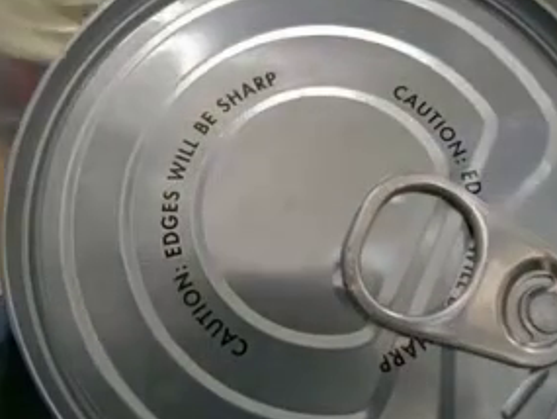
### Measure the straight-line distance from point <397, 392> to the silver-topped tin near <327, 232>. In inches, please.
0.8 inches

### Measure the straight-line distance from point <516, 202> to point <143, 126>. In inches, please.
1.8 inches

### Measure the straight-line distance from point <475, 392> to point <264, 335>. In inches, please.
1.0 inches

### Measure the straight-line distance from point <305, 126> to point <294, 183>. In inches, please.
0.3 inches

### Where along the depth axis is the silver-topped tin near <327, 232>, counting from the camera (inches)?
3.0 inches

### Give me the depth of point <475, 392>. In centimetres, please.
7.4 centimetres

